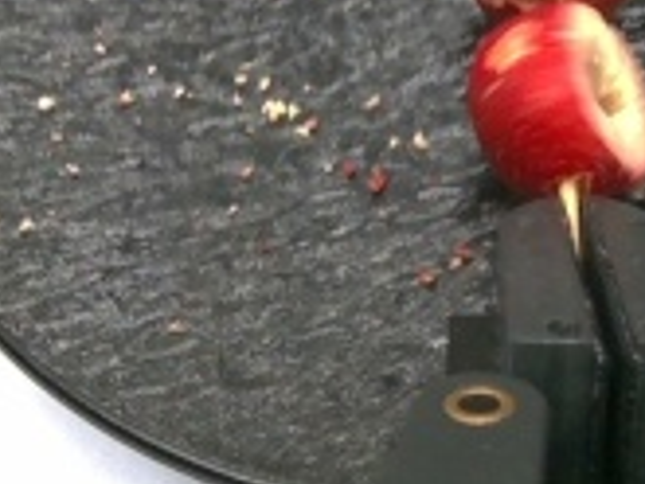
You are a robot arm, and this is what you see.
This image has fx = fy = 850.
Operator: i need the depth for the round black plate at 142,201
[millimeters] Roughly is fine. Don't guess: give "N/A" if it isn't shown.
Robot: approx. 140 mm
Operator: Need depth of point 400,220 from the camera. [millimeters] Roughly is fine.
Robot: approx. 136 mm
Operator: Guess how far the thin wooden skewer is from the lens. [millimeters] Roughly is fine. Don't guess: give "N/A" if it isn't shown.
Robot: approx. 103 mm
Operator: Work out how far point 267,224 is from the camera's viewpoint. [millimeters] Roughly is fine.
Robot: approx. 138 mm
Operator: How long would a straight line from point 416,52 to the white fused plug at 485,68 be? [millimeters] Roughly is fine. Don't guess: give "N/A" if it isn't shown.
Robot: N/A
